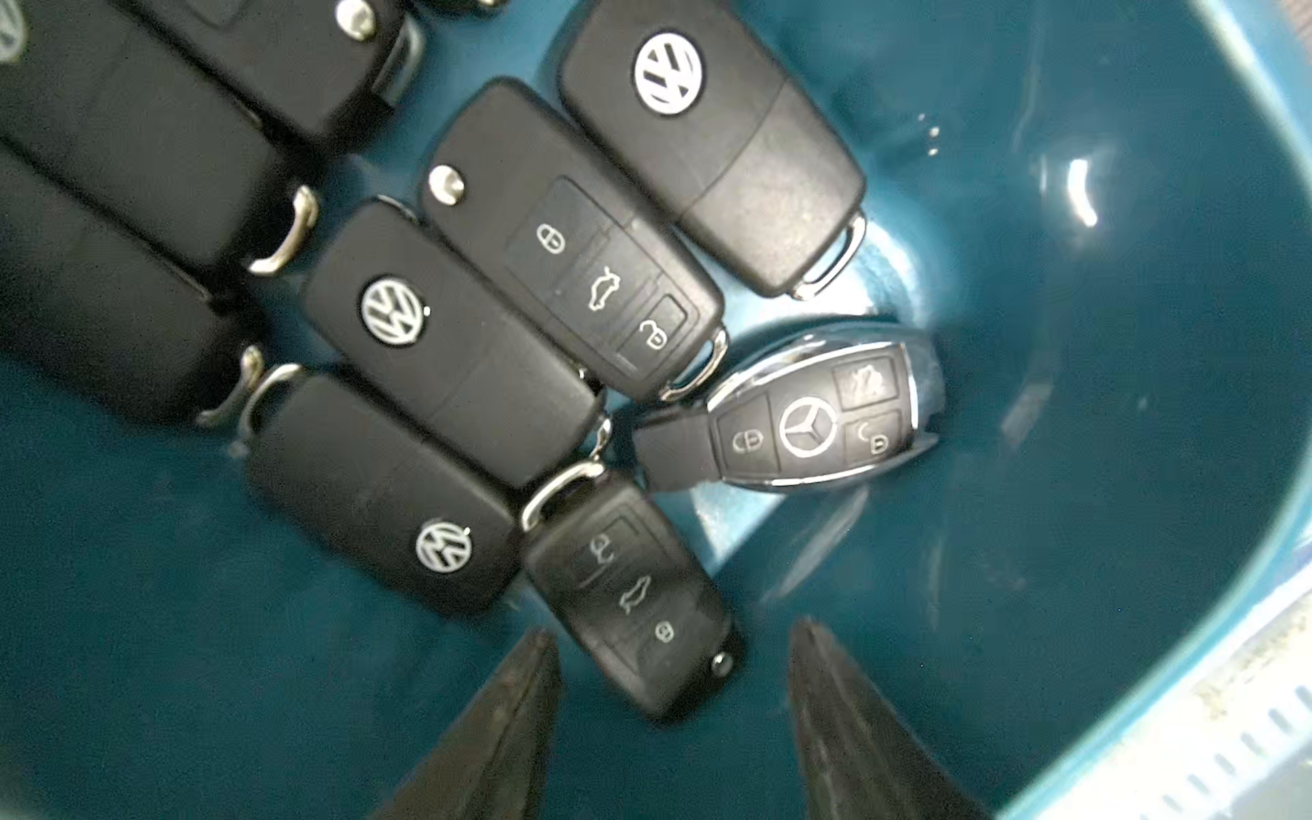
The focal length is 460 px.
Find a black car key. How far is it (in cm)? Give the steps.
Position in the image: (530, 203)
Opposite edges: (520, 310), (636, 190)
Size in pixels = sqrt((636 - 520)**2 + (310 - 190)**2) = 167 px
Physical size ~ 3.3 cm
Distance = focal length * physical size / size in pixels = 460 * 3.3 / 167 = 9.1 cm
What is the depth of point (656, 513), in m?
0.110
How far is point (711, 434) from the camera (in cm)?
10.5
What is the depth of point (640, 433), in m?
0.107
